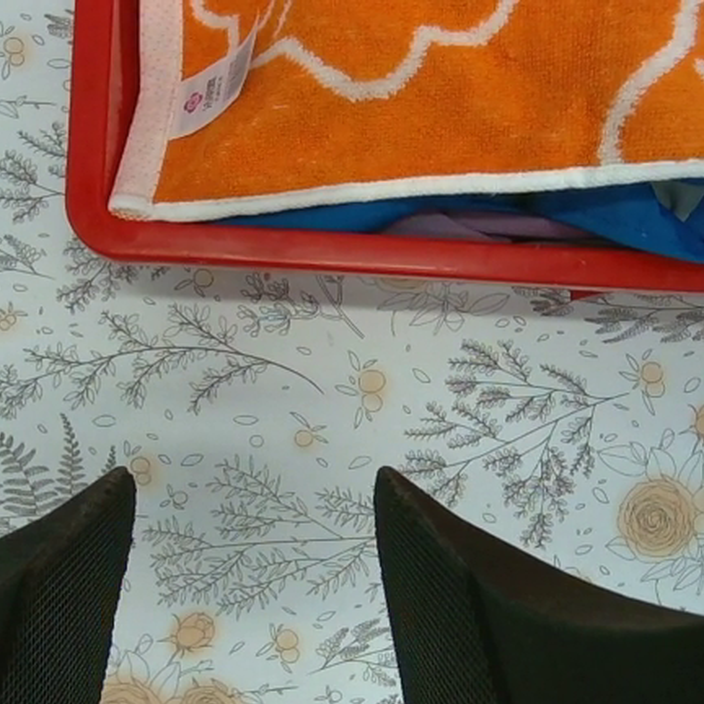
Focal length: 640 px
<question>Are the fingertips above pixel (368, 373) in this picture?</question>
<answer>no</answer>
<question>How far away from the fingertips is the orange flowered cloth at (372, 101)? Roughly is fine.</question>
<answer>~6 inches</answer>
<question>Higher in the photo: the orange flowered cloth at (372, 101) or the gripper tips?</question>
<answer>the orange flowered cloth at (372, 101)</answer>
